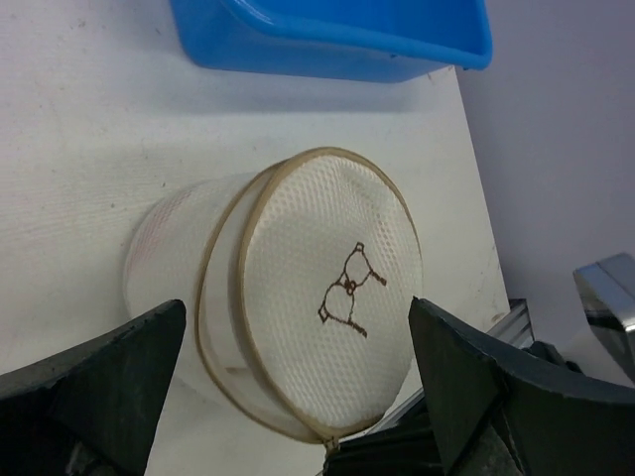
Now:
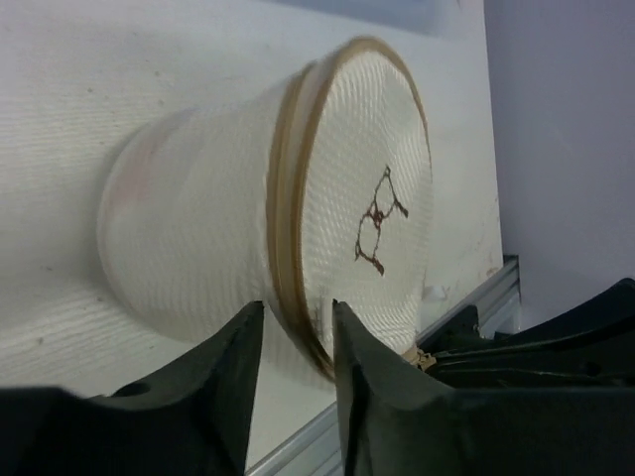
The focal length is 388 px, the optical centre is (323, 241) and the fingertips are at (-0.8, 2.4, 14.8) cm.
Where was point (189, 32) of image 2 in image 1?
[188, 149]
